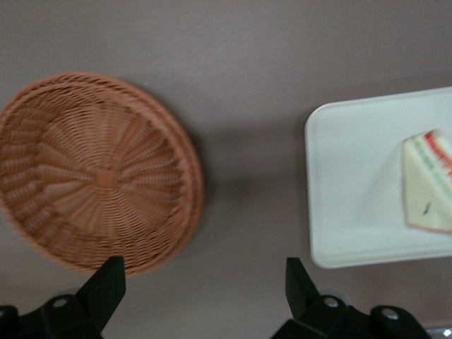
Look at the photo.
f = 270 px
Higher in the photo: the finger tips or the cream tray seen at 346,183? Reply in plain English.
In the photo, the cream tray seen at 346,183 appears higher than the finger tips.

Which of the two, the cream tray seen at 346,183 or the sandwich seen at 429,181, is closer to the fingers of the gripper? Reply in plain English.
Of the cream tray seen at 346,183 and the sandwich seen at 429,181, the fingers are closer to the cream tray.

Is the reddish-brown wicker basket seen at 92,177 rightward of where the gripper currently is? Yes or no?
no

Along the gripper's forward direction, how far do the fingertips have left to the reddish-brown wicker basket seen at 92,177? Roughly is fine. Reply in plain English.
Only counting the approach direction, the reddish-brown wicker basket seen at 92,177 is forward of the fingertip plane by 0.26 metres.

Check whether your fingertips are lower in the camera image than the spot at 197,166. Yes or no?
Yes.

